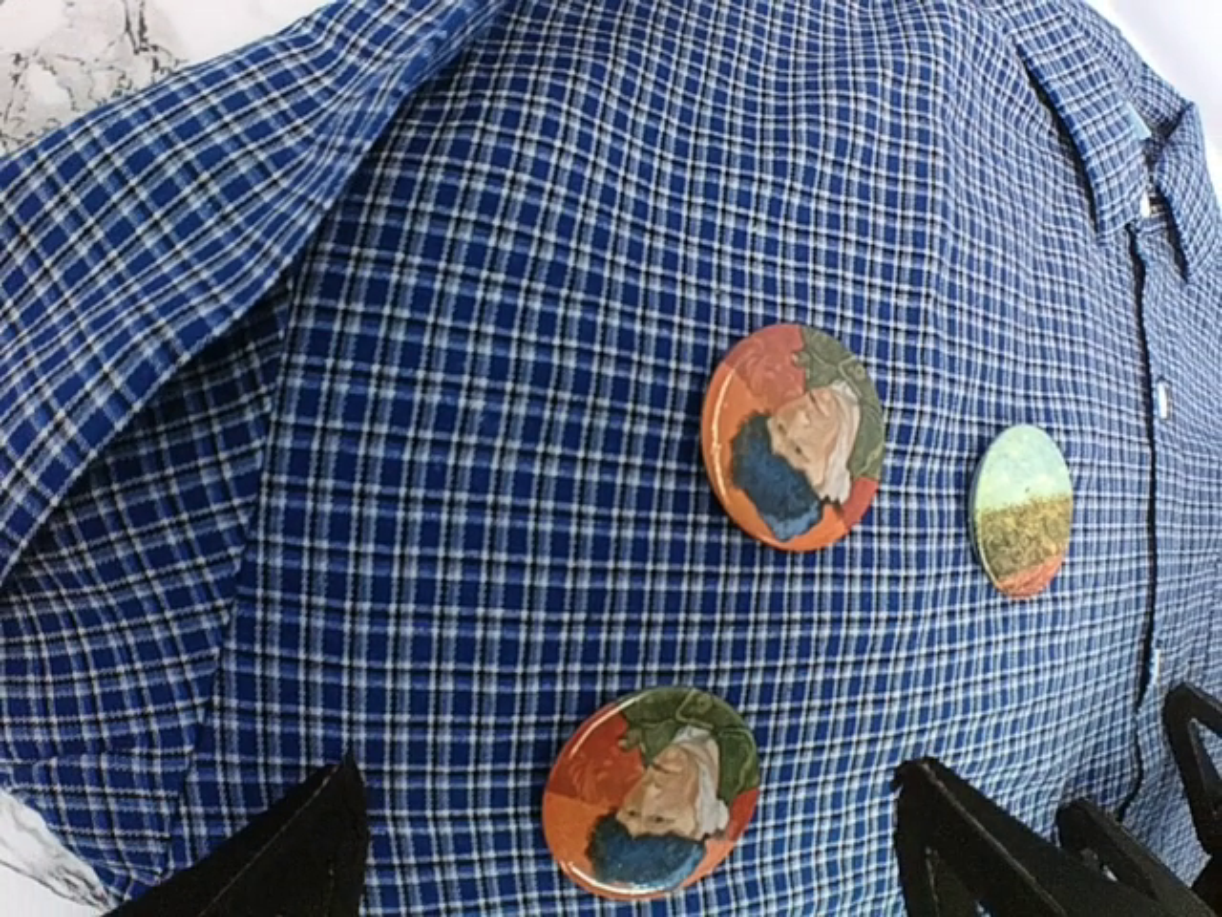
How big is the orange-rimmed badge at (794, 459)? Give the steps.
Real size ≈ 4.4 cm
Edge pixels: (794, 325), (794, 549)
Apparent size = 549 - 325 = 224 px
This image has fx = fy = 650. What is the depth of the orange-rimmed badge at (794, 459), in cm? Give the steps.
Distance from the camera = focal length * real size / apparent size = 650 * 4.4 / 224 = 12.8 cm
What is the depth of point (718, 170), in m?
0.125
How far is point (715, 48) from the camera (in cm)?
12.8
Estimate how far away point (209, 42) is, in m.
0.092
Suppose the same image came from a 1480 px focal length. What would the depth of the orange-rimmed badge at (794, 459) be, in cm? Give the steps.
Distance from the camera = focal length * real size / apparent size = 1480 * 4.4 / 224 = 29.1 cm
